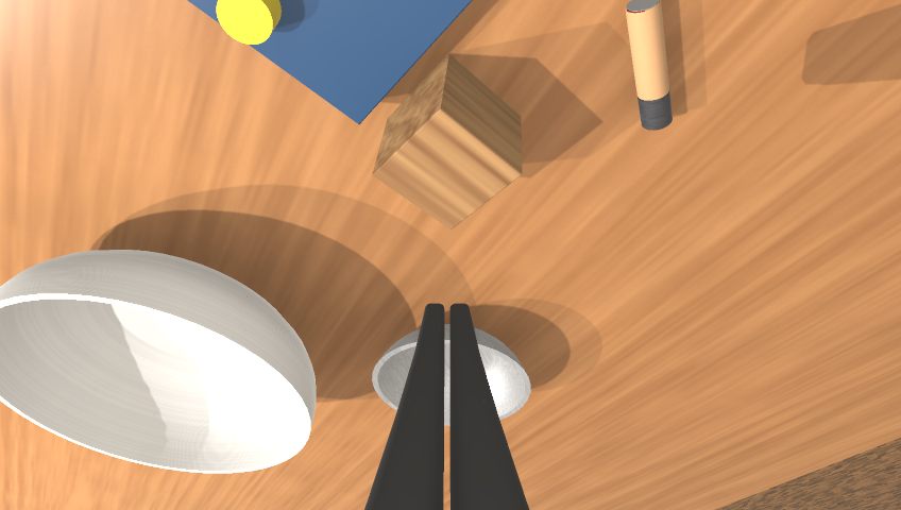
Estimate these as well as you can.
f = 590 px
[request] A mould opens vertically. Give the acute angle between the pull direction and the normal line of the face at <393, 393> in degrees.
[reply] 66
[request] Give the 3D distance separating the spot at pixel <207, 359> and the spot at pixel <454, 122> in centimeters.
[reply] 23.9
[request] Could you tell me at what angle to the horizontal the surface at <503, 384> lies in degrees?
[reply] 52
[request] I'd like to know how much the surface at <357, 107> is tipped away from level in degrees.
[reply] 0
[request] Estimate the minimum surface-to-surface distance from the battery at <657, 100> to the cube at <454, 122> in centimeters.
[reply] 4.1
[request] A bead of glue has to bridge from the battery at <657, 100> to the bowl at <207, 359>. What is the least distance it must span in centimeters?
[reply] 17.3
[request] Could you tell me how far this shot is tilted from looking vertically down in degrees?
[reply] 46
